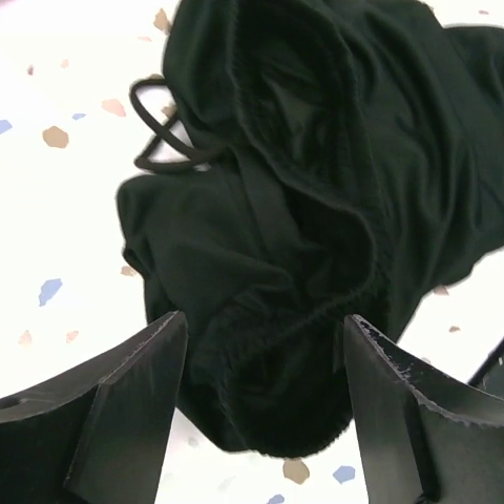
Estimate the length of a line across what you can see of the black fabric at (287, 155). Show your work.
True size ≈ 23.9 cm
Edge pixels: (172, 28), (418, 301)
Size in the image = √((418 - 172)² + (301 - 28)²) = 367 px
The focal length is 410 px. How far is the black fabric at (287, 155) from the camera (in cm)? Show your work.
Depth = focal length · true size / size in the image = 410 · 23.9 / 367 = 26.7 cm
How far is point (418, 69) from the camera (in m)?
0.268
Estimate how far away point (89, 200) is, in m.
0.255
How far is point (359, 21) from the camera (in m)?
0.279
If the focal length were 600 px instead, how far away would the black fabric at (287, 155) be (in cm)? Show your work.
Depth = focal length · true size / size in the image = 600 · 23.9 / 367 = 39.1 cm
